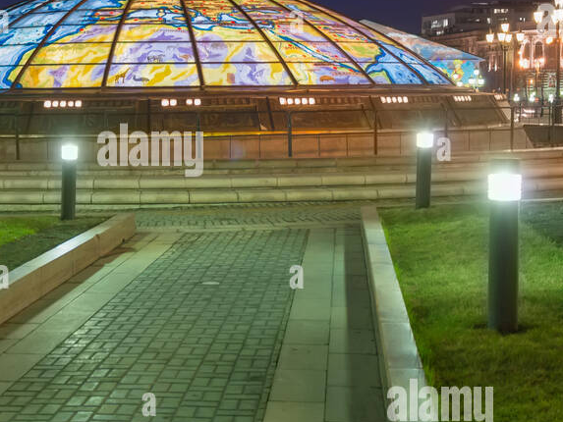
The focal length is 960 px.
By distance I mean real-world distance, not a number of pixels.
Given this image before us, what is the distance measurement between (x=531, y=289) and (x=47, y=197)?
9335 mm

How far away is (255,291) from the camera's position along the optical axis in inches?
351

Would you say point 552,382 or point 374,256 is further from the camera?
point 374,256

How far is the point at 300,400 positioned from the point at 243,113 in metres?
15.2

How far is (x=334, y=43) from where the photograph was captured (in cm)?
2549

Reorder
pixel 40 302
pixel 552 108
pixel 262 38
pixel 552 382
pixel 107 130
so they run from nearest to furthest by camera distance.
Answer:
pixel 552 382 < pixel 40 302 < pixel 107 130 < pixel 262 38 < pixel 552 108

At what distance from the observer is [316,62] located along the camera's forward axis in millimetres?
23732

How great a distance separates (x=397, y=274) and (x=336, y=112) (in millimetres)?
12498

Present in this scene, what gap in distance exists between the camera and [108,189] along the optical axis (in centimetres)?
1541

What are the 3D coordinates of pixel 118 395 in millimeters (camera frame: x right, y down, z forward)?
(-992, 1130, 5817)

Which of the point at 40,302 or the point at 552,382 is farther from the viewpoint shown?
the point at 40,302

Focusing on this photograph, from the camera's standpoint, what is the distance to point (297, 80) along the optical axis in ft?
73.7

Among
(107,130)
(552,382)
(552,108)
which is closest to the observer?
(552,382)

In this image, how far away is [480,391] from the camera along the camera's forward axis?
5.40 metres

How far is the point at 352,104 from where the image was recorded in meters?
21.7

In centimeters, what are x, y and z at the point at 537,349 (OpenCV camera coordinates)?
(156, 85, 622)

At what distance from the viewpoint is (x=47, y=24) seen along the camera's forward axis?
25.4 metres

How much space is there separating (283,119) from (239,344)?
13.9m

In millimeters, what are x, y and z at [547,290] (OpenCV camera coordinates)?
(2077, 621, 7980)

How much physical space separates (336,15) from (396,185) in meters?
14.0

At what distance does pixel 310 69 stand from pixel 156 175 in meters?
8.04

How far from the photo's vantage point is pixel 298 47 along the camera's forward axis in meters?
24.4
